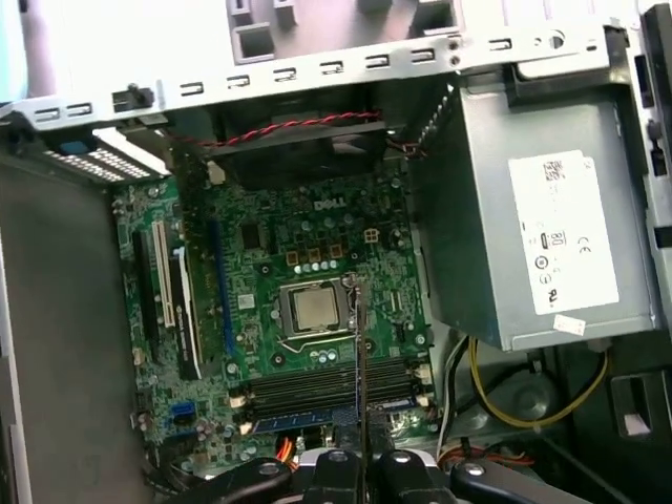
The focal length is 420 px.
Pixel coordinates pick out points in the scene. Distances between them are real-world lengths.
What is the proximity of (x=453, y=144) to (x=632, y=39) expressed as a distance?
0.314ft

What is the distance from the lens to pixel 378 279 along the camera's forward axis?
34.6 cm

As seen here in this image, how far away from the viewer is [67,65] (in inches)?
14.49

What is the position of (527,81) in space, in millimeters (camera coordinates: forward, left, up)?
(199, -93, 85)

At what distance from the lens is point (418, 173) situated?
327 mm

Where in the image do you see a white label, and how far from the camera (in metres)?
(557,232), 0.206 metres

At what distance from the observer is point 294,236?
0.348m

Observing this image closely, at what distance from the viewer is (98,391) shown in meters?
0.295

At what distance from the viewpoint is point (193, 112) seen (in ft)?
0.659

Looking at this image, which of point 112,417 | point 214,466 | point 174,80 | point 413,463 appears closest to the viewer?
point 413,463

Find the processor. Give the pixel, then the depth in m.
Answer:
(316, 307), 0.340 m

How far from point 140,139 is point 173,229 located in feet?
0.309

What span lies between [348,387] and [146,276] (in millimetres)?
188

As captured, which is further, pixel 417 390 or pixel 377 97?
pixel 417 390

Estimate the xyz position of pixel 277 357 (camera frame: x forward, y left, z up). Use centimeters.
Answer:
(34.3, 4.6, -8.3)

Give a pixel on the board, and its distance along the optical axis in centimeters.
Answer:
(264, 264), 34.7 centimeters

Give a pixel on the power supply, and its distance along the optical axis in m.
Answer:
[494, 138], 0.209 m

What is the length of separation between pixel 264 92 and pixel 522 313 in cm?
16.3

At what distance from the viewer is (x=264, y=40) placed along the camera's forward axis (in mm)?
336

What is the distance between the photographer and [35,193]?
0.868 ft

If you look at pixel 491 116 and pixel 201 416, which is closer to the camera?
pixel 491 116
